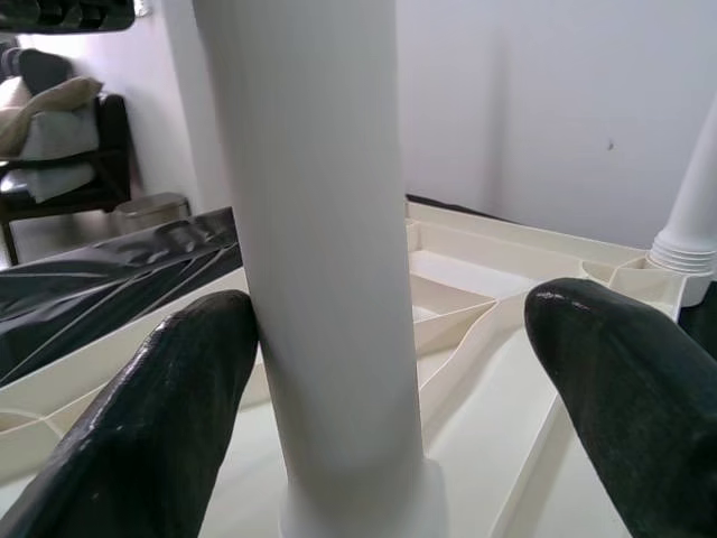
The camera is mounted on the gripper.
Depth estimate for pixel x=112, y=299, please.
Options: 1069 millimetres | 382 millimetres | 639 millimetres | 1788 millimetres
382 millimetres
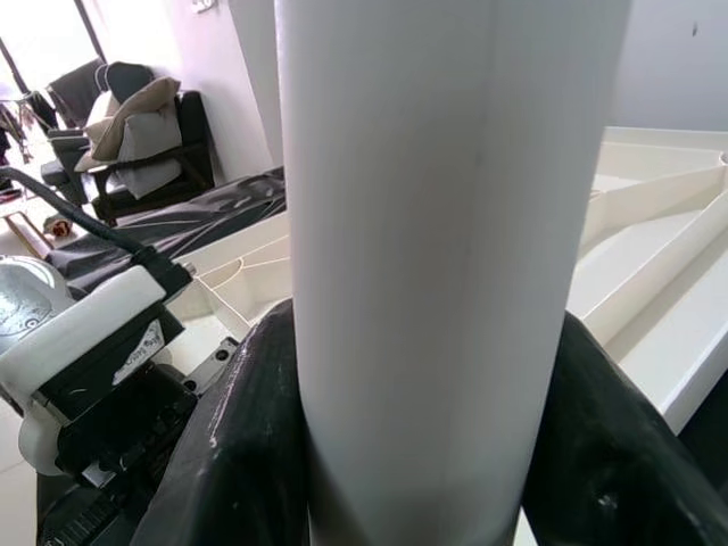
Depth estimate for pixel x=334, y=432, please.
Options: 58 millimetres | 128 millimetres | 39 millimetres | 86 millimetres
58 millimetres
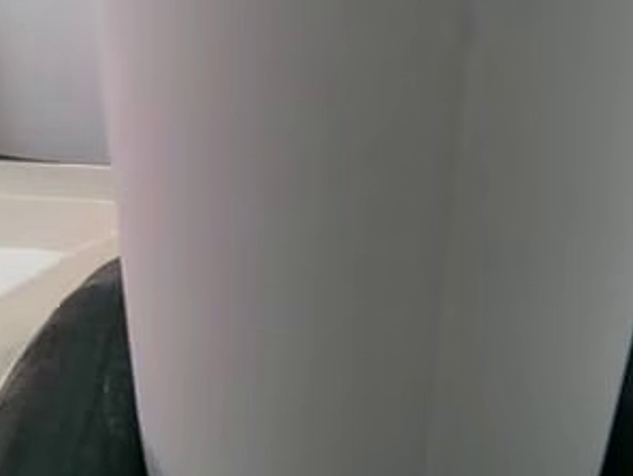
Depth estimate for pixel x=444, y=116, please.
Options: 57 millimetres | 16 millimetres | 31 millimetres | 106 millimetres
57 millimetres
